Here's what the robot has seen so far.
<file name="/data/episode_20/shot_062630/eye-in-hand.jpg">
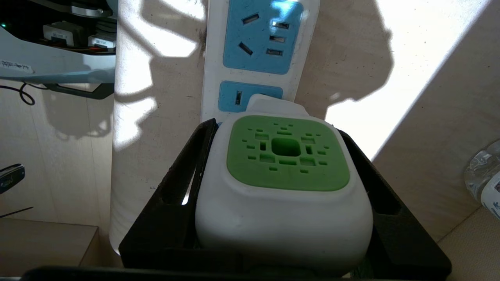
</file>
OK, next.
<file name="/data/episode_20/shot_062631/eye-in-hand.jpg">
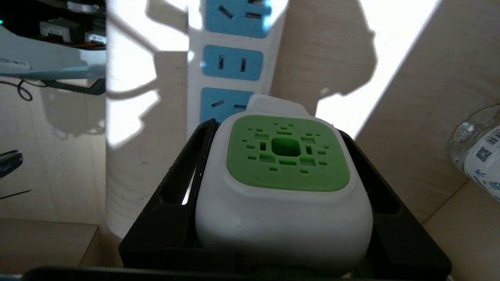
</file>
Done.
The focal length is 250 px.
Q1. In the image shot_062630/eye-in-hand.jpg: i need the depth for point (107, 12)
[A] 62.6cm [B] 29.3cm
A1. [A]

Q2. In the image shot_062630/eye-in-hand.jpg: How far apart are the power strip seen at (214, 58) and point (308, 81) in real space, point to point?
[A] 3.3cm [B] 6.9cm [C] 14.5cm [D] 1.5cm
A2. [B]

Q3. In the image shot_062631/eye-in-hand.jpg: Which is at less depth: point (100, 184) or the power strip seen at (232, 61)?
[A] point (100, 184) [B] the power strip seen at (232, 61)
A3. [B]

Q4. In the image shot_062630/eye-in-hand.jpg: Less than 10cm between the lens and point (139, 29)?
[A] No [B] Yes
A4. [A]

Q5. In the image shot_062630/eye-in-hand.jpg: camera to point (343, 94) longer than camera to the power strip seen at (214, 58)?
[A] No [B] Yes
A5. [B]

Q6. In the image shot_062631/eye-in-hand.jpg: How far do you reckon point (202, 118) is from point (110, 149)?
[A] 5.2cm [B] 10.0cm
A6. [B]

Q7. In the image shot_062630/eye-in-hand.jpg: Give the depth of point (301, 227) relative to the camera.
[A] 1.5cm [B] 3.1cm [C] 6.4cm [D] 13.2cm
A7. [C]

